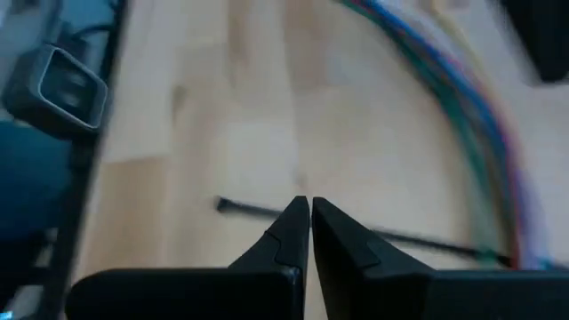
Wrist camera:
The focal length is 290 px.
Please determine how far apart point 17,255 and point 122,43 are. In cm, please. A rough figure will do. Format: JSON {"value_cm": 18}
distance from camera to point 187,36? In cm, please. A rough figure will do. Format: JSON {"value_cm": 23}
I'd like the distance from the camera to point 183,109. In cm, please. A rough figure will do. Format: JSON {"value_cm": 20}
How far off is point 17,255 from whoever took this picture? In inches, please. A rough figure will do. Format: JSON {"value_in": 7}
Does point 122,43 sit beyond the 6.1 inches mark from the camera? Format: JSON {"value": true}
